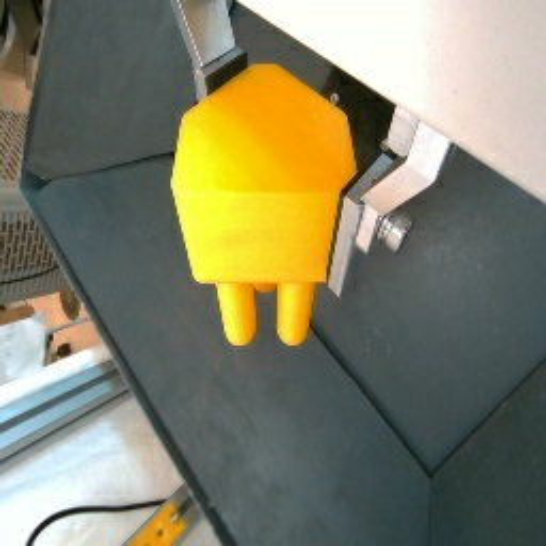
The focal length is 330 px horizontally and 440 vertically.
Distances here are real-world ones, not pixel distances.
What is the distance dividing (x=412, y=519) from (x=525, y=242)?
25.5cm

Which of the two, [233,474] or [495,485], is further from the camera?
[233,474]

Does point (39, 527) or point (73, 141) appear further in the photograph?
point (73, 141)

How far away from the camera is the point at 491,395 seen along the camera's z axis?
35.7 cm

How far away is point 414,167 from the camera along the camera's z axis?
8.9 cm

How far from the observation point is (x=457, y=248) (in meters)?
0.36

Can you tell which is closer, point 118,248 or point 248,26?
point 248,26

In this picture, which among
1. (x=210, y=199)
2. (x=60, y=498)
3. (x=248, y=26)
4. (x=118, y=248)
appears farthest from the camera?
(x=118, y=248)

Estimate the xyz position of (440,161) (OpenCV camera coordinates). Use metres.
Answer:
(0.044, -0.021, 0.084)

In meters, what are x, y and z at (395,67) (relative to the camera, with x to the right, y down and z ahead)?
(0.027, -0.032, 0.069)

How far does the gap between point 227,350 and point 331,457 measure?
0.532 feet

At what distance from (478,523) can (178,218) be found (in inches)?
18.19

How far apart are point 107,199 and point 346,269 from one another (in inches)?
19.42

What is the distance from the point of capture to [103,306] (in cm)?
45.9

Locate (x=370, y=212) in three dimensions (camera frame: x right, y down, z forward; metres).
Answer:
(0.032, -0.014, 0.103)

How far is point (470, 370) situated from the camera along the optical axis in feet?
1.20

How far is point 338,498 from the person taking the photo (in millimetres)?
380

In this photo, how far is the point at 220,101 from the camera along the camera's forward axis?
133mm

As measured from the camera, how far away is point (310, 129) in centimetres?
12.4

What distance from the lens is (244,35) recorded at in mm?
461

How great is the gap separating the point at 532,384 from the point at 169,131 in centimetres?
52.3

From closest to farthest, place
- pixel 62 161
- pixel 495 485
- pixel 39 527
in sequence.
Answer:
pixel 495 485
pixel 39 527
pixel 62 161

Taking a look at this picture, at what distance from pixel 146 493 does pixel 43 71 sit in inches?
18.42
